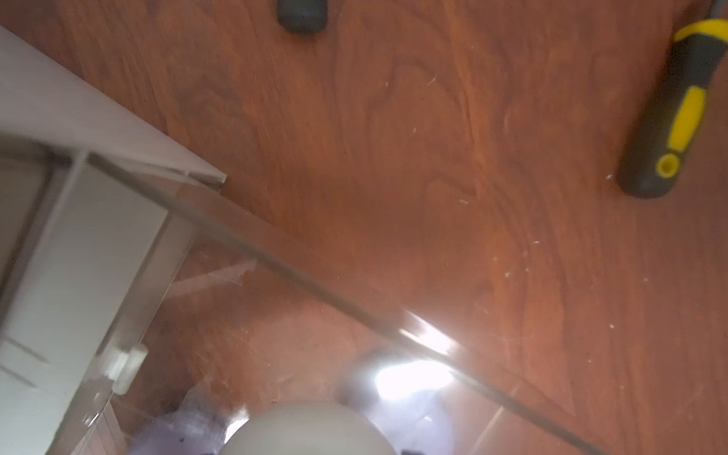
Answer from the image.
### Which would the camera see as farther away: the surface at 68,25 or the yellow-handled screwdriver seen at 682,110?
the yellow-handled screwdriver seen at 682,110

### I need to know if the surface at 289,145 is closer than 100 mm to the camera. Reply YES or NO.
NO

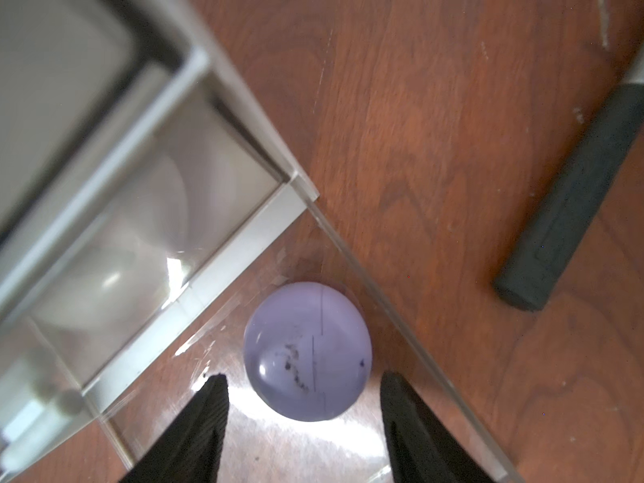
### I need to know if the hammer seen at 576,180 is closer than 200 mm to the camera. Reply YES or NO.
YES

